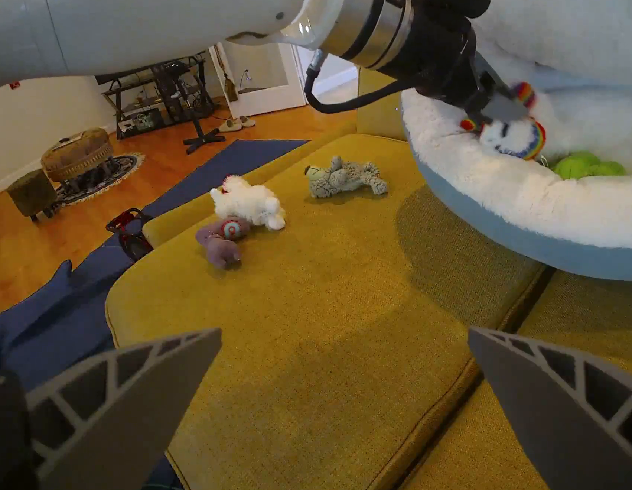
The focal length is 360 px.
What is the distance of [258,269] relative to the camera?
0.54 m

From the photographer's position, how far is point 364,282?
1.524ft

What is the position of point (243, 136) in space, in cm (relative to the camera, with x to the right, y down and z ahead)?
(-65.8, -97.1, 322.1)

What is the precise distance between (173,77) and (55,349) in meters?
3.00

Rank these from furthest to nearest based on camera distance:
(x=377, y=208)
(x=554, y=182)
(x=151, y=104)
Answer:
(x=151, y=104) > (x=377, y=208) > (x=554, y=182)

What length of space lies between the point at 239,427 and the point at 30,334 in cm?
188.9

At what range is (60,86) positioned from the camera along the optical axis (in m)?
3.96

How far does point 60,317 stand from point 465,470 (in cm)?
201.7

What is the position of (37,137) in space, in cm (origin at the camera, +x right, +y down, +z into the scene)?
(-331.9, -125.1, 396.6)

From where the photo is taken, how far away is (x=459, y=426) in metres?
0.32

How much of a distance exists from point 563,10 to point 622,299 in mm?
315

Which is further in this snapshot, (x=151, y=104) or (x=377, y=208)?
(x=151, y=104)

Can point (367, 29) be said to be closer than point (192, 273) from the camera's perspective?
Yes

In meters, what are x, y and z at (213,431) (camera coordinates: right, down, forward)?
(-0.111, 0.199, 0.378)

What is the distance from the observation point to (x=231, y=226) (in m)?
0.59

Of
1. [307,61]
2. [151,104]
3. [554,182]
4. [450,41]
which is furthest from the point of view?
[151,104]

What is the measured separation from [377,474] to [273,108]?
372.3cm

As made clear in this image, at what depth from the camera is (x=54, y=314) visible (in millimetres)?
1730

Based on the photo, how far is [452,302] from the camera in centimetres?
42.0

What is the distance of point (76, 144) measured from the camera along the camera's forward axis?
9.695ft

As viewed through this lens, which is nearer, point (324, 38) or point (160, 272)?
point (324, 38)

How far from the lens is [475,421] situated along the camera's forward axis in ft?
1.04

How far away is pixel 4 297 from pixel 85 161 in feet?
4.64
